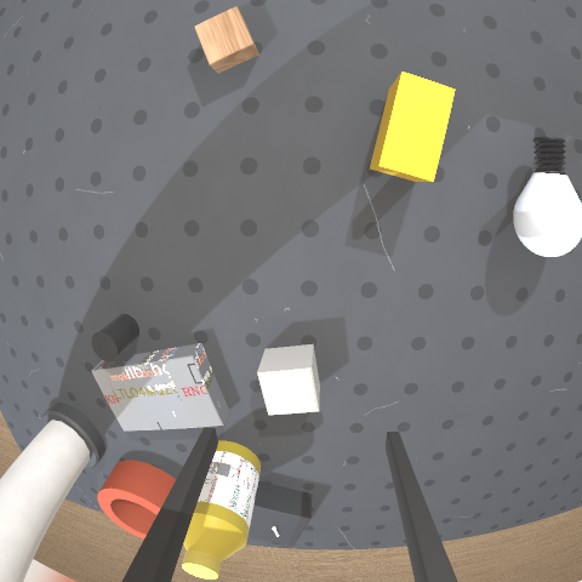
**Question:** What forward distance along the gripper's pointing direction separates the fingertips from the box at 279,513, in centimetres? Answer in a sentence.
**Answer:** The along-axis distance from the fingertips to the box at 279,513 works out to 9.1 cm.

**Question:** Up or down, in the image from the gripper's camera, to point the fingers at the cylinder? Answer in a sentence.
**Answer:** As shown by the wrist cam, the gripper reaches the cylinder in aim by moving up.

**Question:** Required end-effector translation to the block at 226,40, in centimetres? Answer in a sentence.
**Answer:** Getting the fingertips onto the block at 226,40 requires moving 5.3 cm left, 22.2 cm up and 8.9 cm forward.

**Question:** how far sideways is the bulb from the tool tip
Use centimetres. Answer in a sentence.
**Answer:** The arm's lateral step to align the jaws with the bulb is 16.0 cm right.

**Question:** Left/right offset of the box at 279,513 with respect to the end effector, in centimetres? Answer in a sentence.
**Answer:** Compared with the fingertips, the box at 279,513 sits off to the side by 3.4 cm left.

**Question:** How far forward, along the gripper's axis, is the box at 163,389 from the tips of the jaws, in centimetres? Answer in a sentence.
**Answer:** The remaining forward travel before the fingers are even with the box at 163,389 is 9.9 cm.

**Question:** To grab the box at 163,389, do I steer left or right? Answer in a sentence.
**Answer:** The side of the gripper that the box at 163,389 is on is the left.

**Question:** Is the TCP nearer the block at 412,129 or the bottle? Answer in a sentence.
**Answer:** Out of the block at 412,129 and the bottle, the TCP is closer to the bottle.

